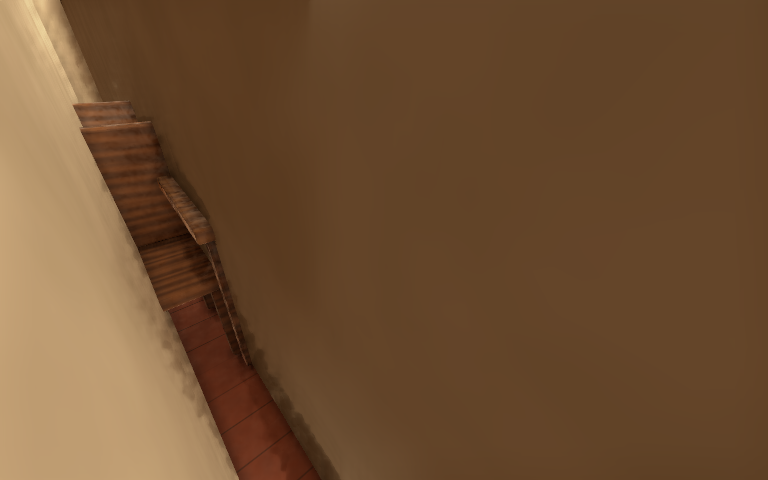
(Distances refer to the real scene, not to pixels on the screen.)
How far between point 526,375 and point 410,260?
11.7 centimetres

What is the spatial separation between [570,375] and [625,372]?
30 millimetres

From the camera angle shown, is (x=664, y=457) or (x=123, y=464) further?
(x=664, y=457)

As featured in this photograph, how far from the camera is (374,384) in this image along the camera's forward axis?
0.400 m

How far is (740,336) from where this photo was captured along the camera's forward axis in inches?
4.63

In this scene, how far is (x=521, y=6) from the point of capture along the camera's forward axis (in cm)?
13.4

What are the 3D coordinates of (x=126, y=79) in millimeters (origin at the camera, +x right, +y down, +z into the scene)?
(-1050, -655, 1226)

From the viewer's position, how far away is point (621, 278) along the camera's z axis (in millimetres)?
142

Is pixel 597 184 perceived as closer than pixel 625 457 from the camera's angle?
Yes

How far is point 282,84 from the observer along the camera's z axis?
313 mm

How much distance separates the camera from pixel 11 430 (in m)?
0.075

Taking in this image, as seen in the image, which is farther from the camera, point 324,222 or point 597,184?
point 324,222

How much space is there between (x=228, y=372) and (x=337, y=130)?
53.74 inches

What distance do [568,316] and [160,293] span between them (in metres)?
1.257

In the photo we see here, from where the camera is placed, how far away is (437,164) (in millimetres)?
199

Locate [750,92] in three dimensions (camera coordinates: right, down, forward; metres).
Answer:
(0.118, -0.047, 0.096)

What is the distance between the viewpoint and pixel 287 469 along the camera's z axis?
1.009 meters

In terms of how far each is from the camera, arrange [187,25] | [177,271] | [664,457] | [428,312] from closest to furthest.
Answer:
[664,457] < [428,312] < [187,25] < [177,271]

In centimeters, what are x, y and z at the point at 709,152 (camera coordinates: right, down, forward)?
(11.6, -3.1, 10.7)

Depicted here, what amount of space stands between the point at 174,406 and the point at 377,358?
0.238 m

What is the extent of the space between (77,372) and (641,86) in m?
0.257

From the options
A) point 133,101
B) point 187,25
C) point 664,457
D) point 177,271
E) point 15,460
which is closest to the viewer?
point 15,460

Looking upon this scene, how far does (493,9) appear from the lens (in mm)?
143
